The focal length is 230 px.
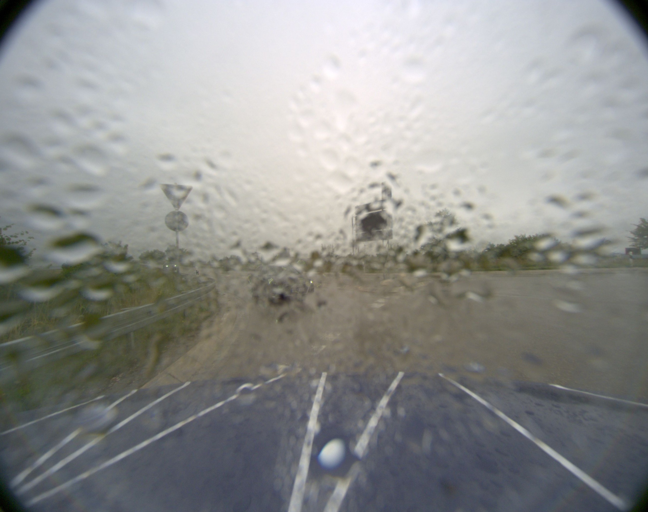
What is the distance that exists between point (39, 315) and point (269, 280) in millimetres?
6339

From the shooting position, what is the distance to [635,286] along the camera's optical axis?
852cm

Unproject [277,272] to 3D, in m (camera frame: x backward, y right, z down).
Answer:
(-11.48, -2.43, 0.71)

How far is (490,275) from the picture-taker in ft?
52.9

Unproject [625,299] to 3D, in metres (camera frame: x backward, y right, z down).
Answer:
(-6.58, 8.70, 1.20)

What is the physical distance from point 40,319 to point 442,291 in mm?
13363

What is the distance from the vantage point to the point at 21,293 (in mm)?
5453

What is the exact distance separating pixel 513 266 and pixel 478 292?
14996 millimetres

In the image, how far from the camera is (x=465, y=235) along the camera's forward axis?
24499mm

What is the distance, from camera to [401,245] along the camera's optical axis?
30.7 meters

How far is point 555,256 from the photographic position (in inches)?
946

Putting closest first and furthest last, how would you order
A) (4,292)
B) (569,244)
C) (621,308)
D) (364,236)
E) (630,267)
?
(4,292), (621,308), (364,236), (630,267), (569,244)

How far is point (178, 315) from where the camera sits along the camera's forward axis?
14.3ft

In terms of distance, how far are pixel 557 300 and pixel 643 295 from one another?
2599 millimetres

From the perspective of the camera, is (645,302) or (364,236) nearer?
(645,302)

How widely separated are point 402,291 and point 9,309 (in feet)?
38.7

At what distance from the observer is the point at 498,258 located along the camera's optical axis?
2447cm

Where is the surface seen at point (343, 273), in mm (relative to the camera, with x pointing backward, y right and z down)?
(-23558, 1870, 1520)

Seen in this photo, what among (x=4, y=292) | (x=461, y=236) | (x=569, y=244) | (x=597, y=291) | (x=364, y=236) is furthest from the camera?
(x=569, y=244)

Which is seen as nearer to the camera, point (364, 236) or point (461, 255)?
point (364, 236)

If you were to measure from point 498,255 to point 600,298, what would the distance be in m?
20.3

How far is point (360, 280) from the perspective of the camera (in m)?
13.3

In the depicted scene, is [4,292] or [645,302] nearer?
[4,292]
